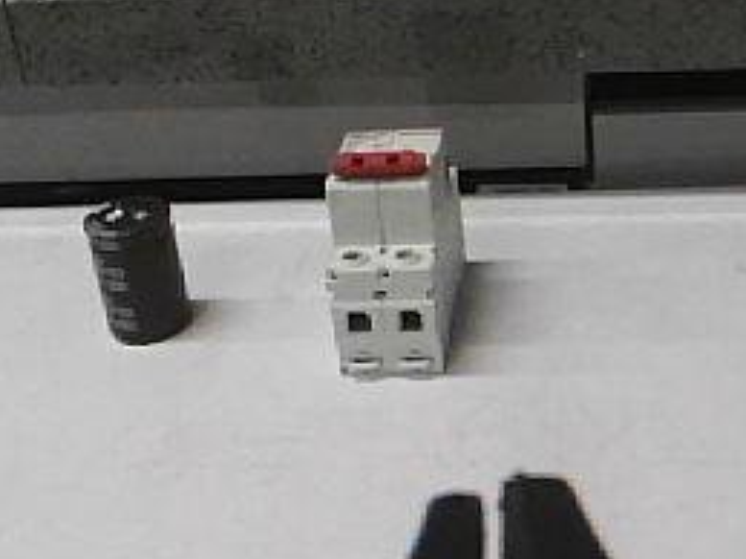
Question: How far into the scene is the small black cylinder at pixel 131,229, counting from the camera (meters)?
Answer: 0.488 meters

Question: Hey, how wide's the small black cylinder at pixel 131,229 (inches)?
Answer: 1.1 inches

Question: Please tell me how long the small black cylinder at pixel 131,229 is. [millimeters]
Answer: 51 millimeters

